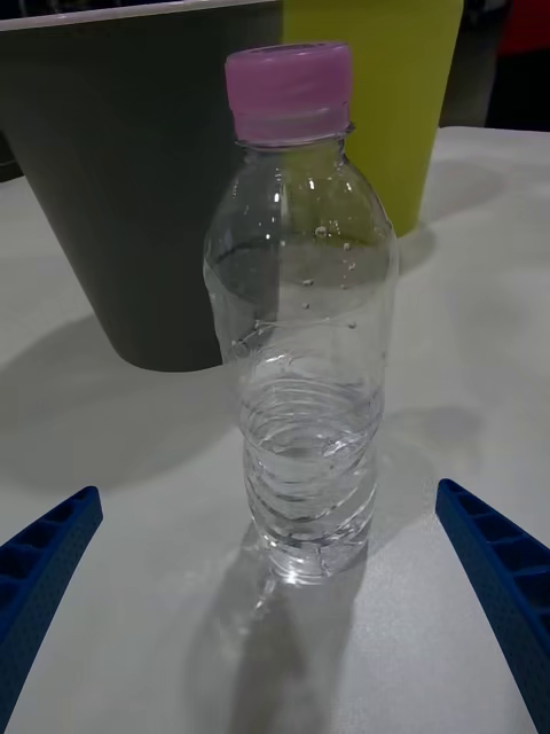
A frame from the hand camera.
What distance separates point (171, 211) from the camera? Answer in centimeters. 27 cm
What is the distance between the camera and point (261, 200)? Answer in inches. 5 in
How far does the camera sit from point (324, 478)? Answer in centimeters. 18 cm
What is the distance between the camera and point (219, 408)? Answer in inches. 13 in
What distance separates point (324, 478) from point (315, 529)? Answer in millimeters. 35 mm
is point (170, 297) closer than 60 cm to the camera yes
